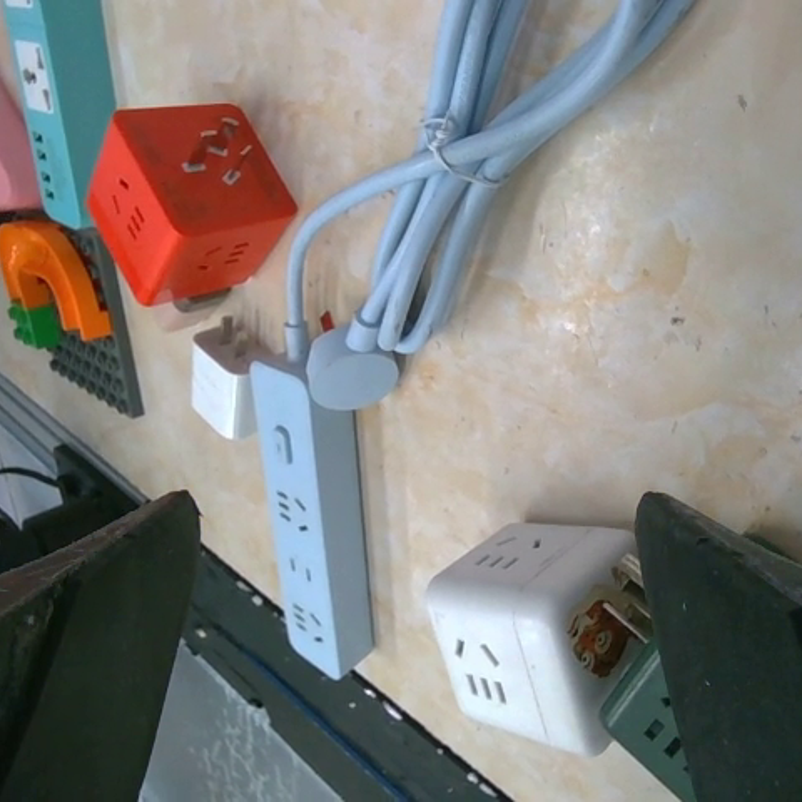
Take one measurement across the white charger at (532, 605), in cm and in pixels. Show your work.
Physical size ≈ 6.9 cm
Opposite edges: (525, 735), (537, 525)
Size in pixels = √((537 - 525)² + (735 - 525)²) = 210 px
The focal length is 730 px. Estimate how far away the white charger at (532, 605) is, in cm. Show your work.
Distance = focal length · physical size / size in pixels = 730 · 6.9 / 210 = 24.0 cm
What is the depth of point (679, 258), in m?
0.206
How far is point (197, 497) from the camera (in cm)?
49.1
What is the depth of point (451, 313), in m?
0.272
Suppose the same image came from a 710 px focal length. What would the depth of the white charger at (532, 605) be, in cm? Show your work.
Distance = focal length · physical size / size in pixels = 710 · 6.9 / 210 = 23.3 cm
